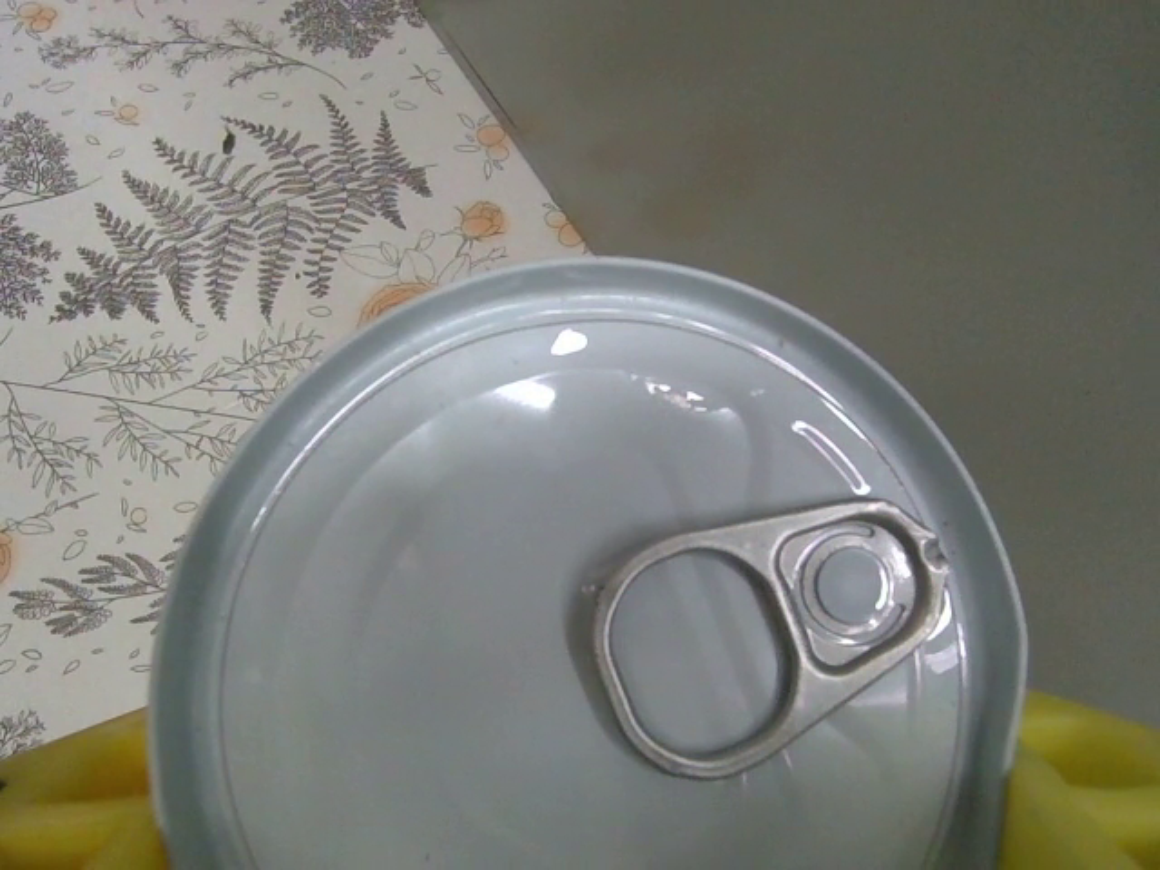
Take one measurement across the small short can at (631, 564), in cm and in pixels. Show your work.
Actual span ≈ 8.3 cm
Endpoints: (180, 564), (1008, 564)
Apparent span = 1008 - 180 = 828 px
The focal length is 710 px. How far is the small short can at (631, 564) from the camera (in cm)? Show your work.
Depth = focal length × actual span / apparent span = 710 × 8.3 / 828 = 7.1 cm
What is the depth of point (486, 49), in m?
0.285
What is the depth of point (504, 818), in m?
0.067
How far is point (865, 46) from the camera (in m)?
0.129
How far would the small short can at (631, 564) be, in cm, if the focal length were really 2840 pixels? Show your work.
Depth = focal length × actual span / apparent span = 2840 × 8.3 / 828 = 28.5 cm
